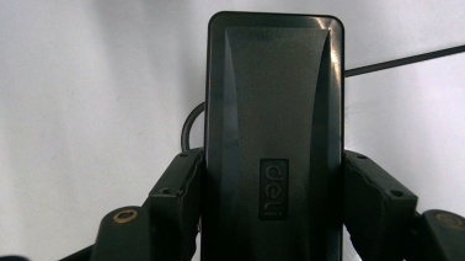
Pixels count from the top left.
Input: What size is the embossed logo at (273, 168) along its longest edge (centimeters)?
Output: 1.8 centimetres
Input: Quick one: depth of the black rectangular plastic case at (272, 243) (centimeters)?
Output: 7.8 centimetres
